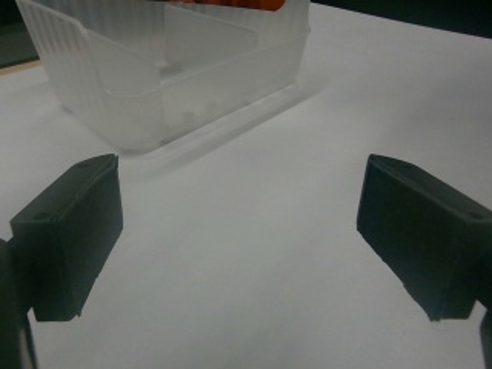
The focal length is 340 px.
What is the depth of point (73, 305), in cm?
7.3
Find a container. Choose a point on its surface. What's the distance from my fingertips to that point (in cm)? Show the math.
Where the fingertips would meet: at (234, 170), depth ~ 10.8 cm
Container: at (125, 99), depth ~ 22.2 cm
Forward = object depth - fingertip depth = 22.2 - 10.8 = 11.4 cm
Right of the fingertips ~ -6.8 cm
Down from the fingertips ~ -5.2 cm
Total distance = sqrt(forward**2 + right**2 + down**2) = sqrt(11.4**2 + (-6.8)**2 + (-5.2)**2) = 14.3 cm
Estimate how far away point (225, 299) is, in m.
0.161
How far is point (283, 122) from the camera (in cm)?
29.7
